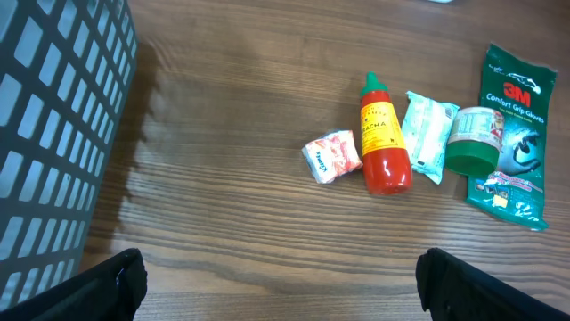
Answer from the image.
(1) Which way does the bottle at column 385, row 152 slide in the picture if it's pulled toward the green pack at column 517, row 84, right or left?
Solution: right
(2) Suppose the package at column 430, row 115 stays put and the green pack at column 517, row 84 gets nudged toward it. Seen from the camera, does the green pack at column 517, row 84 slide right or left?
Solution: left
